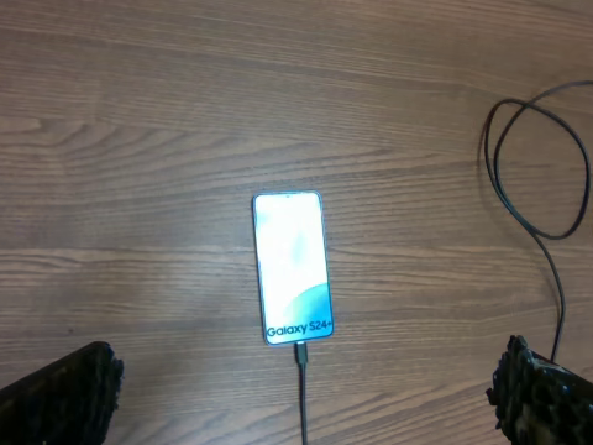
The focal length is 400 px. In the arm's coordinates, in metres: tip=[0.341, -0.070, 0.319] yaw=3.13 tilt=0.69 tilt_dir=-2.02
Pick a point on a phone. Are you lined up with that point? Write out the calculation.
Phone: pixel (289, 210)
Spot straight below the gripper: (203, 306)
Offset right in the picture ~ 0.085 m
Offset up in the picture ~ 0.101 m
Picture right, in the arm's axes = (cos(yaw), sin(yaw)) = (cos(3.13), sin(3.13)) = (-1.000, 0.012)
Picture up, in the arm's axes = (-sin(yaw), cos(yaw)) = (-0.012, -1.000)
Move = offset right * picture right + offset up * picture up = 0.085 * (-1.000, 0.012) + 0.101 * (-0.012, -1.000) = (-0.086, -0.100) m
Target = tip + move = (0.341, -0.070) + (-0.086, -0.100) = (0.255, -0.170) m
Length of the move = sqrt((-0.086)**2 + (-0.100)**2) = 0.132 m
Lined up (within 0.02 m)? 0.132 >= 0.02, so no
